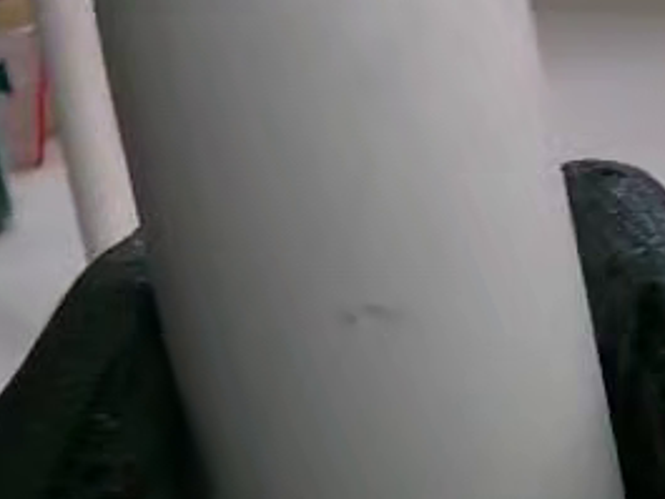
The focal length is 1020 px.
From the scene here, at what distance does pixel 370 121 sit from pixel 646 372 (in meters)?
0.024

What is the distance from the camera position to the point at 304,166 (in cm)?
6.1

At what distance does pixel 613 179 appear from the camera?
81 mm

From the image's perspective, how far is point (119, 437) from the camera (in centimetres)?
6.3

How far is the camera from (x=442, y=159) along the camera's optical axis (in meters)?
0.062

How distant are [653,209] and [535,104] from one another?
0.017 m

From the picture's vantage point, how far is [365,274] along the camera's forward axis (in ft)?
0.205

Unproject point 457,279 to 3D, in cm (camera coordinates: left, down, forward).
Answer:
(-0.7, 0.2, 6.3)

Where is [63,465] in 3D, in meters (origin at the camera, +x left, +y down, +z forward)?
(0.016, 0.013, 0.062)

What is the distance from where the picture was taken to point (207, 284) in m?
0.066

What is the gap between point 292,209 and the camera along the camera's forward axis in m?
0.062

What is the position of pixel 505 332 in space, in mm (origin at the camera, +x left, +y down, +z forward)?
(-11, 5, 65)

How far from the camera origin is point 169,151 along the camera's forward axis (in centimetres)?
6.4

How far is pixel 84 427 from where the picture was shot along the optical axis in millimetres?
63
